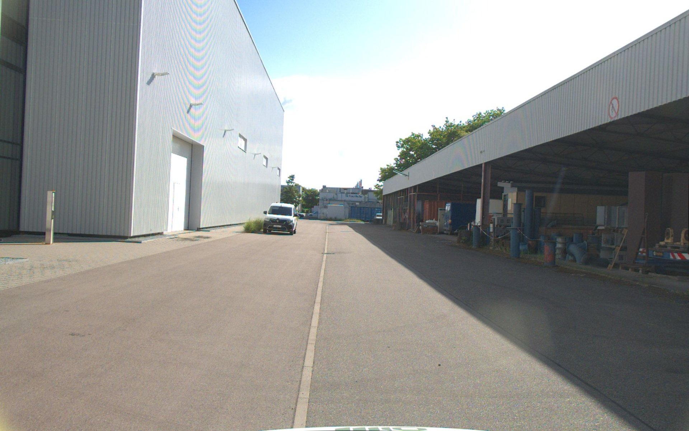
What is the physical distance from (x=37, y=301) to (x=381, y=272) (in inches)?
341

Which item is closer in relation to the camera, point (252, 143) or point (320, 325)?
point (320, 325)

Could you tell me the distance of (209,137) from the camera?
106ft

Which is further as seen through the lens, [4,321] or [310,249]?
[310,249]

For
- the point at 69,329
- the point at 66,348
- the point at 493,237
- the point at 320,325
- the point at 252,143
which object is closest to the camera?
the point at 66,348

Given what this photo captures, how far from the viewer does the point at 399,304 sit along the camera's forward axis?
386 inches

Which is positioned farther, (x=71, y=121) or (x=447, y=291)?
(x=71, y=121)

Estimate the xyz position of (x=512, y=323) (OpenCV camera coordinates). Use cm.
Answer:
(230, 149, 820)

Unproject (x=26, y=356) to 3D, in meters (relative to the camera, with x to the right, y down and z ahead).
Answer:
(-3.02, 1.28, 5.40)

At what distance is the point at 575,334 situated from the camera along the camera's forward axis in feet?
24.5

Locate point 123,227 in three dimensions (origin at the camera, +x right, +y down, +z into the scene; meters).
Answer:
(-7.95, 0.53, 20.31)

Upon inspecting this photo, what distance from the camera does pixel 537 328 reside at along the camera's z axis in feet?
25.8

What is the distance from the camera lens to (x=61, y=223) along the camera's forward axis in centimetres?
2025

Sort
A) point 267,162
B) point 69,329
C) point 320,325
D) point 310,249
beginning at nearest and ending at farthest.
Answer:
point 69,329 < point 320,325 < point 310,249 < point 267,162

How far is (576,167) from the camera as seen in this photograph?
3785 cm

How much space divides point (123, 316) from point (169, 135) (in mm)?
18198

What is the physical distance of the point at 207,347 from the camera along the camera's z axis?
6281 millimetres

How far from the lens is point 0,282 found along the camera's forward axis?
945cm

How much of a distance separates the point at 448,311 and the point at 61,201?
1630 cm

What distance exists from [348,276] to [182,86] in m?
15.8

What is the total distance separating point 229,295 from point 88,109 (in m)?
13.4

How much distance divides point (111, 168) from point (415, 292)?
44.4ft

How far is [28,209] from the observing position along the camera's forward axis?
20.2 metres
